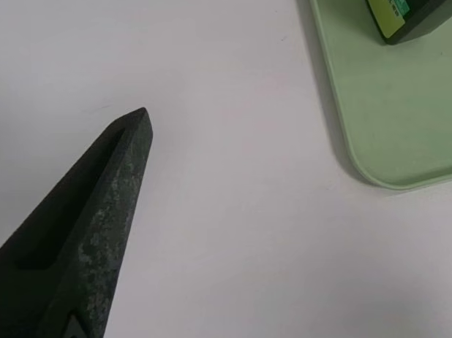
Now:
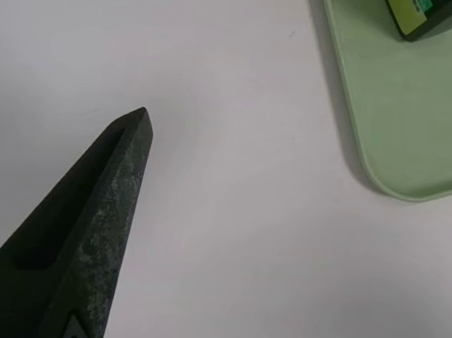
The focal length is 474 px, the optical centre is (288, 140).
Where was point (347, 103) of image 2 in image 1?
[336, 101]
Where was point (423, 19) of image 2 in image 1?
[402, 22]
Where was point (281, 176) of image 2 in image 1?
[276, 169]
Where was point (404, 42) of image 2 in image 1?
[386, 45]
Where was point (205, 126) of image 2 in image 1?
[205, 124]
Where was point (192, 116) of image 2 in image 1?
[193, 114]
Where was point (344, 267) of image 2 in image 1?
[336, 253]
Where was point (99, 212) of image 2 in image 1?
on the gripper
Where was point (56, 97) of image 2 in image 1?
[68, 98]
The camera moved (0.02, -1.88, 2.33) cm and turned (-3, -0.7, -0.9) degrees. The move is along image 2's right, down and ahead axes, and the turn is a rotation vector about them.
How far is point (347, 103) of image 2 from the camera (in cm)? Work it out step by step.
Match in image 1: (336, 101)
Lens distortion: small
With the camera's turn undone = (336, 101) rotated by (3, 0.7, 0.9) degrees = (343, 77)
Parallax in y = 77 - 103 = -26 px
Pixels from centre = 77 - 140 = -63 px
Depth = (focal length * move down - pixels from centre * move ahead) / parallax = (474 * (-1.88) - (-63) * 2.33) / (-26) = (-891.12 - (-146.79)) / (-26) = -744.33 / (-26) = 28.6 cm
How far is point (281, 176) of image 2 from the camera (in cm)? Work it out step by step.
Match in image 1: (276, 169)
Lens distortion: small
With the camera's turn undone = (276, 169) rotated by (3, 0.7, 0.9) degrees = (282, 144)
Parallax in y = 144 - 176 = -32 px
Pixels from centre = 144 - 140 = 4 px
Depth = (focal length * move down - pixels from centre * move ahead) / parallax = (474 * (-1.88) - 4 * 2.33) / (-32) = (-891.12 - 9.32) / (-32) = -900.44 / (-32) = 28.1 cm
